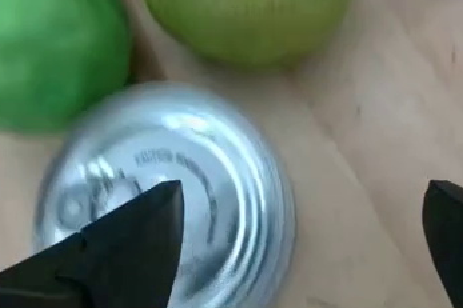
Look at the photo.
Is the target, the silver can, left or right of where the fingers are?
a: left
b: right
a
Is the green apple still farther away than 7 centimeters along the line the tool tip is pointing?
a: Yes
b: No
b
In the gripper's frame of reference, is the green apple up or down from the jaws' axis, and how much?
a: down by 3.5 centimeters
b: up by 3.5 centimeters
b
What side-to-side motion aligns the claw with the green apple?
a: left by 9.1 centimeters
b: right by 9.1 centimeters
a
